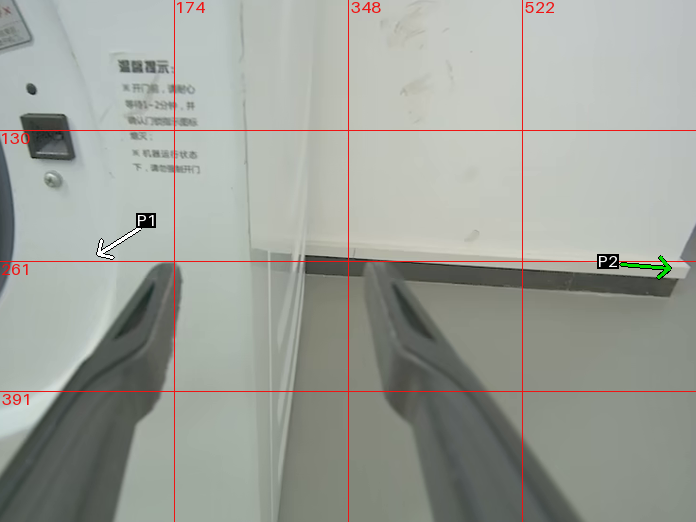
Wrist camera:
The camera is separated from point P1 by 233mm.
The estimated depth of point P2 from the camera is 919mm.
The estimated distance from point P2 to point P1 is 977mm.
